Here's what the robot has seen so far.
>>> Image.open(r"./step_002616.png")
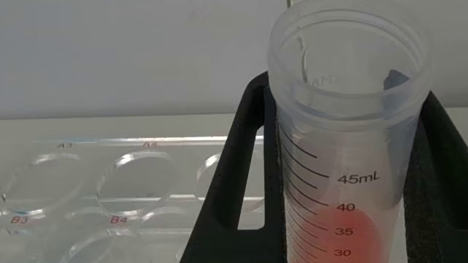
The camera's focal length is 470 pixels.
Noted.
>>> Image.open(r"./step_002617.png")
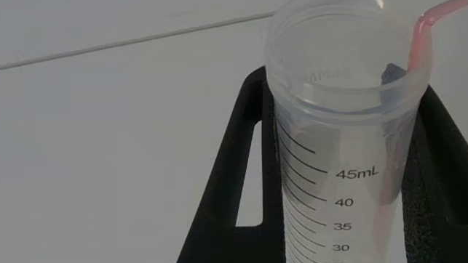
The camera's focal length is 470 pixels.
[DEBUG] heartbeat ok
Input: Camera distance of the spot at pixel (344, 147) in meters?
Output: 0.099
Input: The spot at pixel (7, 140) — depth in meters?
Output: 0.481
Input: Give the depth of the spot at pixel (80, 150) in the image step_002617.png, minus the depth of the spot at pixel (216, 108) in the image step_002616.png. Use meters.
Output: 0.130
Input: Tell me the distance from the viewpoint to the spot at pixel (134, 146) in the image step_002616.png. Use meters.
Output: 0.311
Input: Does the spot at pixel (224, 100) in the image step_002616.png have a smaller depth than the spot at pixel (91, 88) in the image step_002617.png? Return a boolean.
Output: true
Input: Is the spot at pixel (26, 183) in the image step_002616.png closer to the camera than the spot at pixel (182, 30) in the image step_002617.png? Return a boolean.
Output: true
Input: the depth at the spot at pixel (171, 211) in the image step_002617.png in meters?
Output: 0.410
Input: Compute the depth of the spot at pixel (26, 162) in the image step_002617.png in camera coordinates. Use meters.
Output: 0.469
